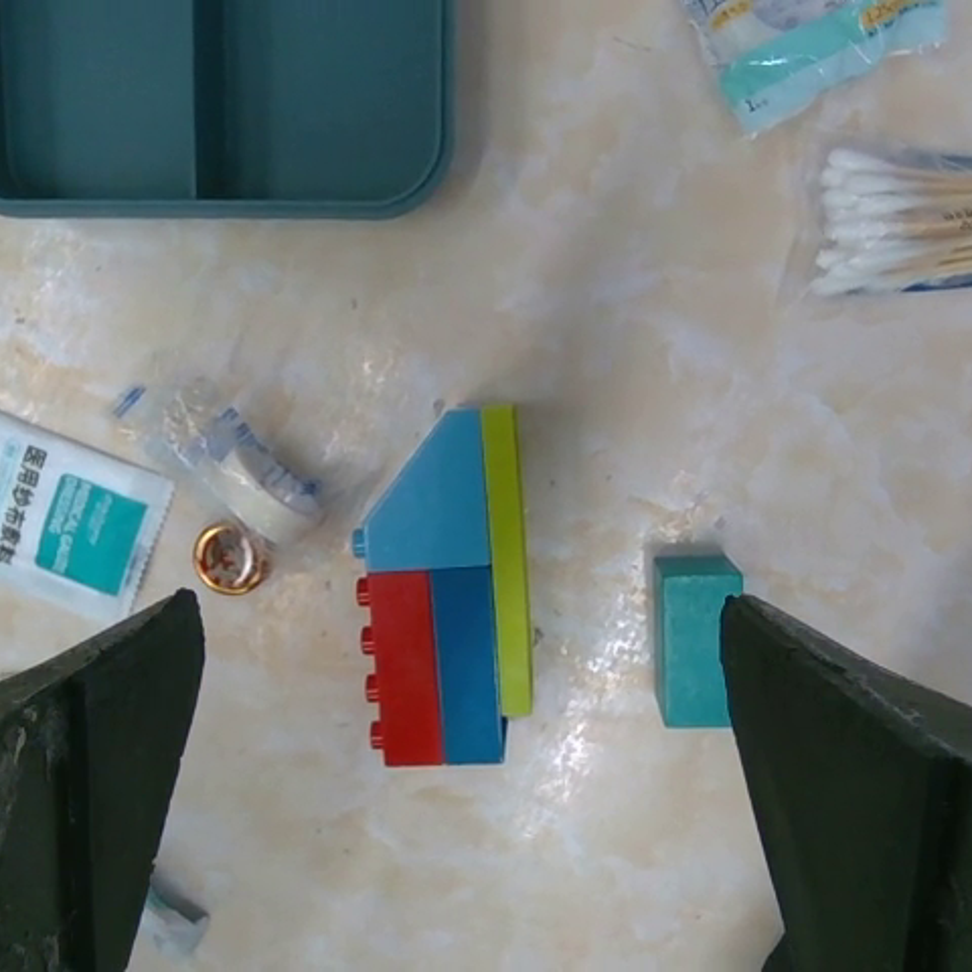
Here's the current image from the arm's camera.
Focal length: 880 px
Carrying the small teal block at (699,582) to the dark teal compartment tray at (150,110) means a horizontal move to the left in the frame.
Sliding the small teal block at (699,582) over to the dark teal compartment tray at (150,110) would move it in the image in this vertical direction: up.
